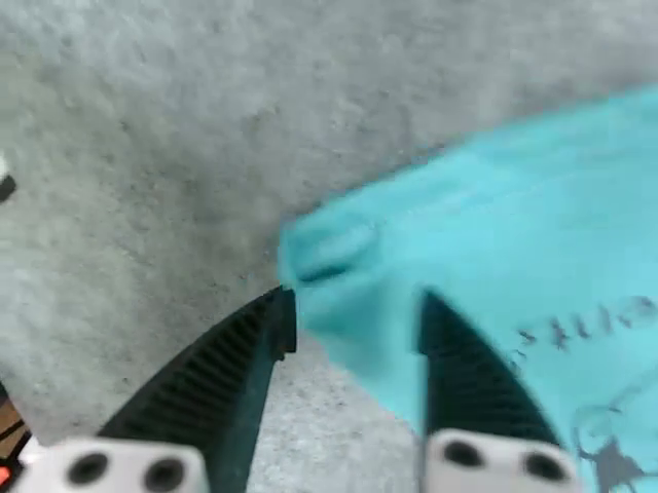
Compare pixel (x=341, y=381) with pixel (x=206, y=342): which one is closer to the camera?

Pixel (x=206, y=342)

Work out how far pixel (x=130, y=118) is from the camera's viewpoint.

0.134 metres

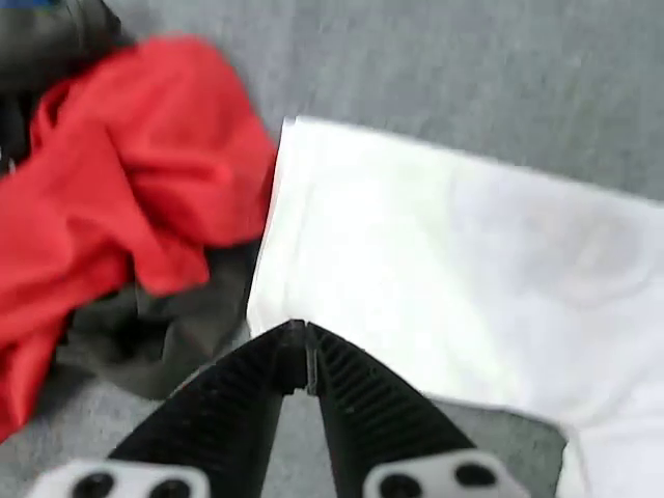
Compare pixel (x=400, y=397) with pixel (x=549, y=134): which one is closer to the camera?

Pixel (x=400, y=397)

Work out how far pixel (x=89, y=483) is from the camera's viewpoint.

0.072 metres

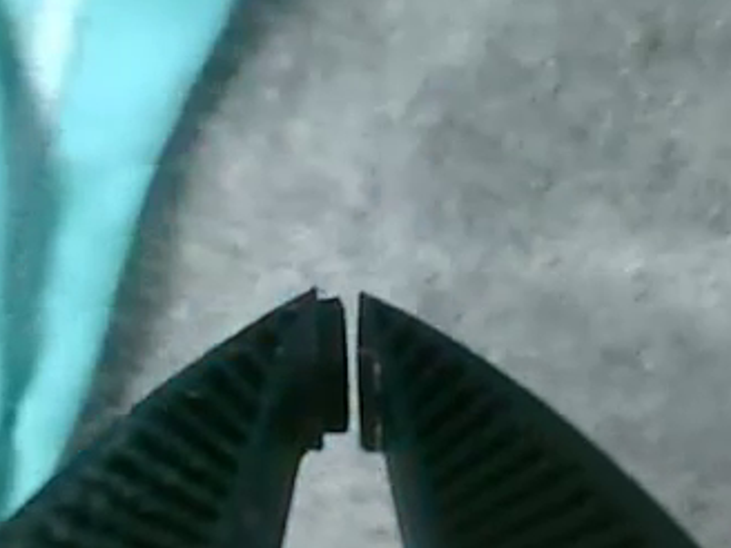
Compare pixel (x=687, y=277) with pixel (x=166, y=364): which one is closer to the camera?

Pixel (x=687, y=277)

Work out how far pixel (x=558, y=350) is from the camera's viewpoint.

0.141 metres

